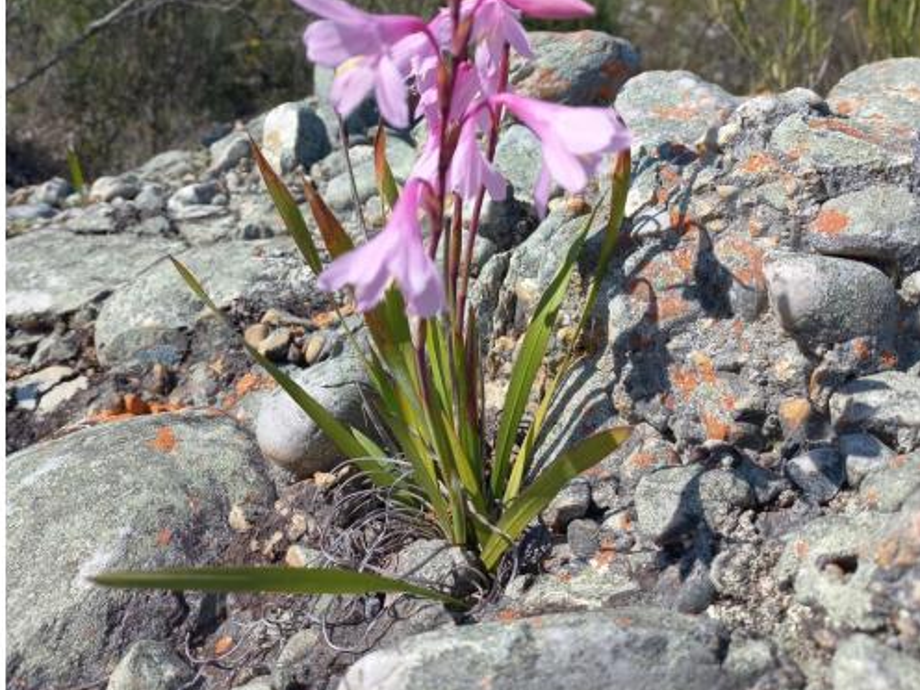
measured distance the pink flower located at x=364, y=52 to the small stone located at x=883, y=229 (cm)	30.4
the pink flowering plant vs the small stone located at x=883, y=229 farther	small stone
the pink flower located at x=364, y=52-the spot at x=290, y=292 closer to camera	pink flower located at x=364, y=52
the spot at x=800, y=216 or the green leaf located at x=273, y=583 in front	green leaf located at x=273, y=583
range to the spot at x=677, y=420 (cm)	55.8
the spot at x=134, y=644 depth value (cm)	52.3
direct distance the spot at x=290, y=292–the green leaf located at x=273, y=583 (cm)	36.0
